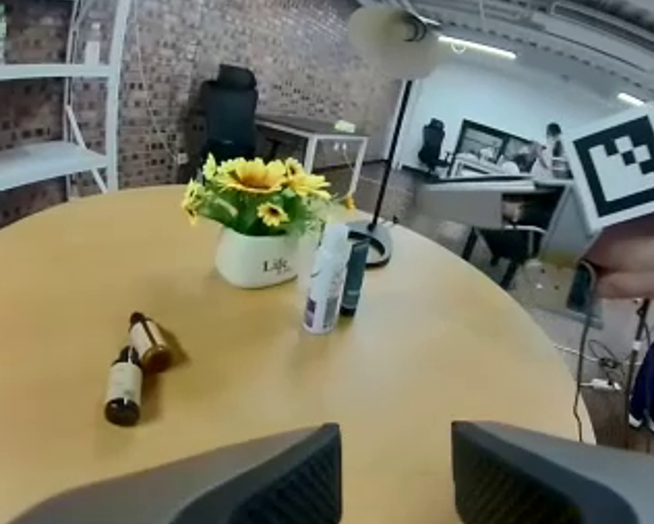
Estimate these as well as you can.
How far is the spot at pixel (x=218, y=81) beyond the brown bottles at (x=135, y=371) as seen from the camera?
about 187.1 centimetres

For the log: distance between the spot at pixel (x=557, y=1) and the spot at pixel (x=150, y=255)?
about 406.9 centimetres

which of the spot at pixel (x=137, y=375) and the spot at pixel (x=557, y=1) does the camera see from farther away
the spot at pixel (x=557, y=1)

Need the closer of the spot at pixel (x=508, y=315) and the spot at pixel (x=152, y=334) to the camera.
the spot at pixel (x=152, y=334)

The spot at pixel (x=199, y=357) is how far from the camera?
about 33.2 centimetres

